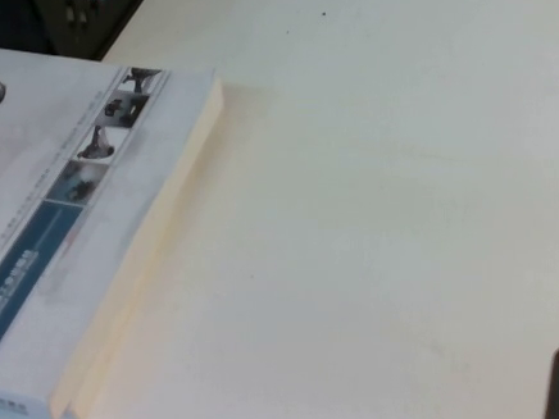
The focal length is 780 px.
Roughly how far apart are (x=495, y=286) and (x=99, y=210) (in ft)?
0.584

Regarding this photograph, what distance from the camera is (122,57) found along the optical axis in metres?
0.470

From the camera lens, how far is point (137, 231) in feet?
1.110

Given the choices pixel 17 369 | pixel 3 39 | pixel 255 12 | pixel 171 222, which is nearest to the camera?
pixel 17 369

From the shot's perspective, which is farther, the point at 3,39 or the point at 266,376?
the point at 3,39

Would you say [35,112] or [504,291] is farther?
[35,112]

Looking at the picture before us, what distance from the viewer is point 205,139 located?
39.3 cm

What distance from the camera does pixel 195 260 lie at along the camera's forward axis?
0.364 m

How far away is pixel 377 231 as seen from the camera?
36.5 centimetres

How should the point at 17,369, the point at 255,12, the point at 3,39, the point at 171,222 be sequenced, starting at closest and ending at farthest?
the point at 17,369, the point at 171,222, the point at 3,39, the point at 255,12

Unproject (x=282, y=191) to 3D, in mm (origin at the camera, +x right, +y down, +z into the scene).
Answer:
(2, -9, 387)

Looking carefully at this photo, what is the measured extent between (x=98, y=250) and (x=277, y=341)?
0.281 ft

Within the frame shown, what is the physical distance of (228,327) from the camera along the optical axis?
338 mm

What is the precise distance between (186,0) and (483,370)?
311 millimetres

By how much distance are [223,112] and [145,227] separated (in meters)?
0.110

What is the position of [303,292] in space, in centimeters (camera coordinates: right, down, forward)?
(1.1, 3.7, 34.6)

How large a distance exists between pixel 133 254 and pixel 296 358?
3.25 inches

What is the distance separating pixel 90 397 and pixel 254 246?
0.099 metres

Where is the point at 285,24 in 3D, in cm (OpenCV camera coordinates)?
(0.4, -11.4, 47.6)

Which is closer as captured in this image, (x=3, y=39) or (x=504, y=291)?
(x=504, y=291)

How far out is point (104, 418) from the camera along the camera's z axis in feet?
1.037

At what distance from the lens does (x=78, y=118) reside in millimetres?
392

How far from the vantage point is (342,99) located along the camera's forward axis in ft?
1.401
